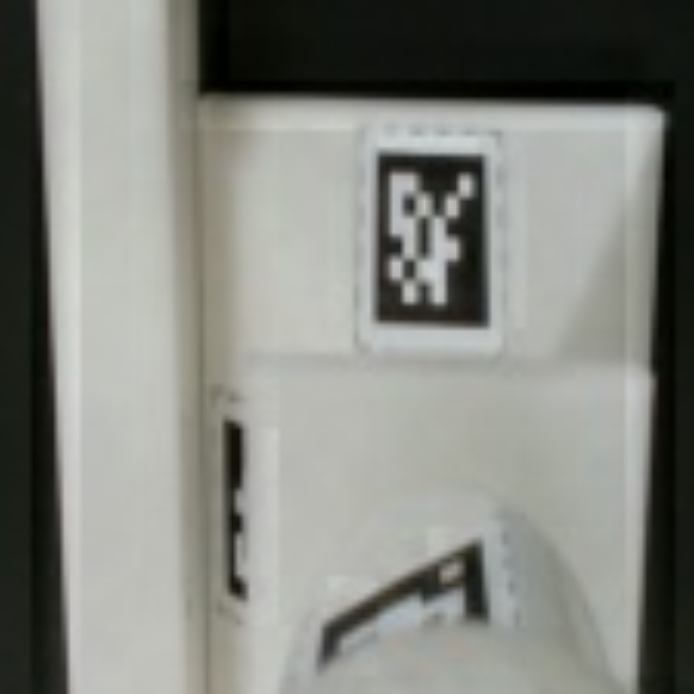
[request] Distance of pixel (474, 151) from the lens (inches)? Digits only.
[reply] 7
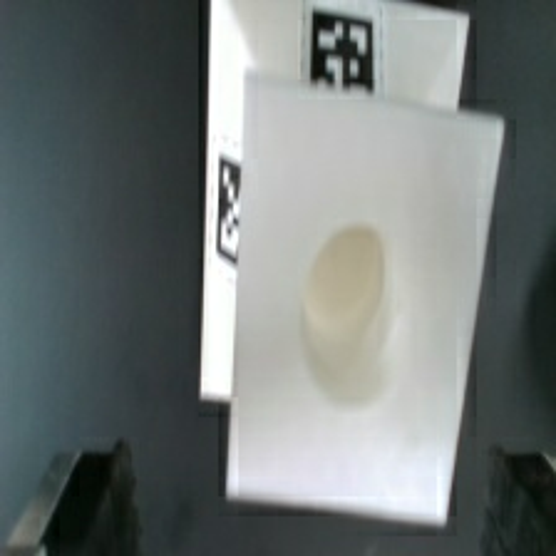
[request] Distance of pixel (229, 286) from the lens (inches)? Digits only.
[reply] 6
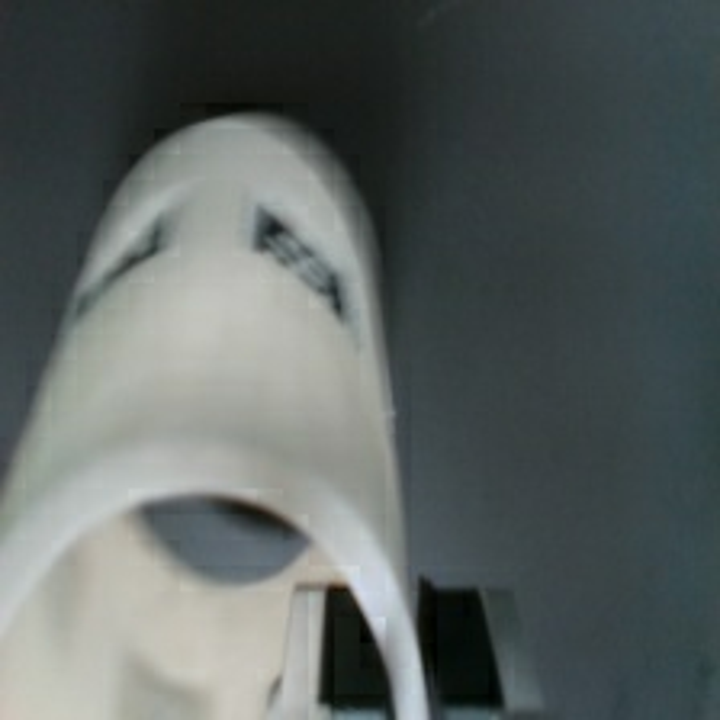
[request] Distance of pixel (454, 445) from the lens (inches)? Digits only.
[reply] 7
